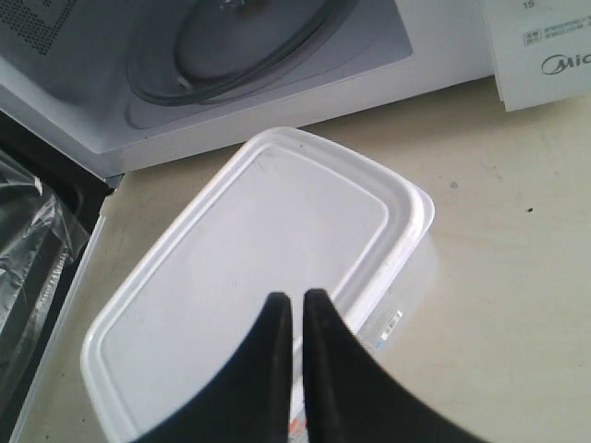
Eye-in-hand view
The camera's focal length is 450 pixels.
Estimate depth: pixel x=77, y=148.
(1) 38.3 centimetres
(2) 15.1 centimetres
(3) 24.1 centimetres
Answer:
(1)
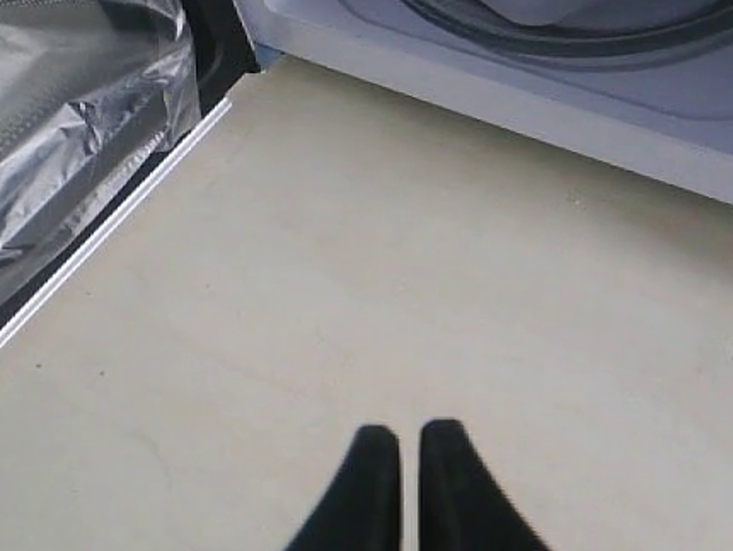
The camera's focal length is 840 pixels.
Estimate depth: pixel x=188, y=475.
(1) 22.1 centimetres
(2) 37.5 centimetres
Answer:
(2)
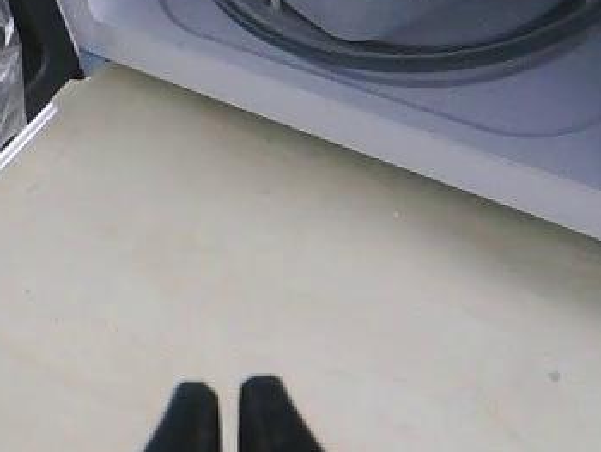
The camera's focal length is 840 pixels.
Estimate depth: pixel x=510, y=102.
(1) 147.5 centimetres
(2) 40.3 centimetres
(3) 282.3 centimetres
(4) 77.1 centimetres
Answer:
(2)
